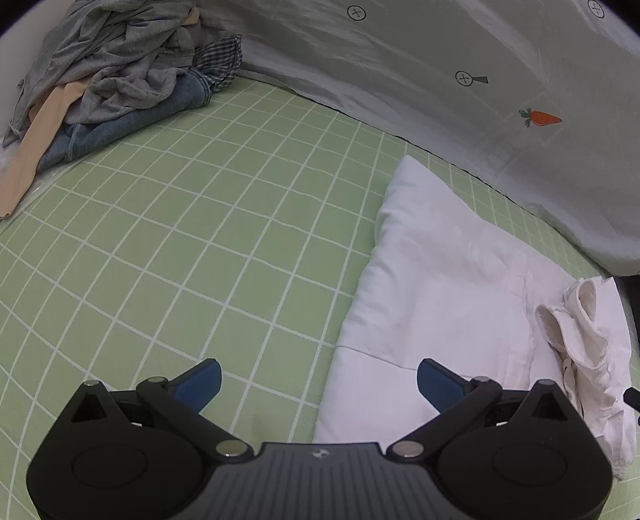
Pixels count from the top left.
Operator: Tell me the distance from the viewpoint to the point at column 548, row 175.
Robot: 363 mm
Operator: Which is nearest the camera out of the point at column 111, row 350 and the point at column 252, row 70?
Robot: The point at column 111, row 350
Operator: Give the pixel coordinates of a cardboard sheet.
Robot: This photo doesn't show any cardboard sheet.
